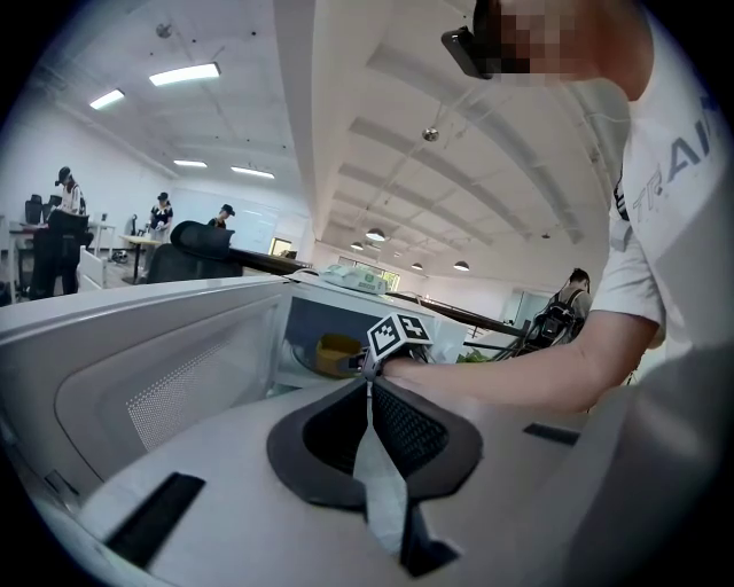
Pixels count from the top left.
[request] Let me check the distance from pixel (510,289) to pixel (274,269). (Unit: meters)
[reply] around 6.63 m
[request] camera-to-pixel (351,182) minus camera-to-pixel (274,269)? (Unit: meters)
[reply] around 3.52 m
[request] So how far away from us is pixel (450,242) in this picture? (Unit: meters)
[reply] around 5.70 m
[request] 7 m — is pixel (250,193) closer than that to the camera?
[reply] yes
